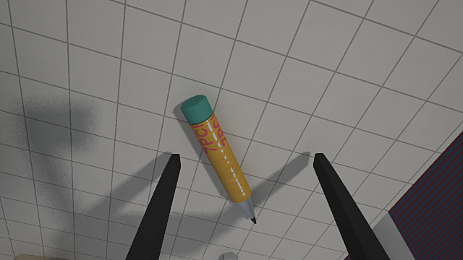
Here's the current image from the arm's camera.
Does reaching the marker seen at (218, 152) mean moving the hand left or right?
Left
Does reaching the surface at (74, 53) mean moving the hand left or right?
Left
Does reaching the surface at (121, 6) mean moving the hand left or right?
Left
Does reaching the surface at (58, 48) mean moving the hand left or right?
Left
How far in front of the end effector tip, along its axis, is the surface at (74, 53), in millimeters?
~13 mm
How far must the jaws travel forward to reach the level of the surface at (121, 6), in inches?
~0.5 in
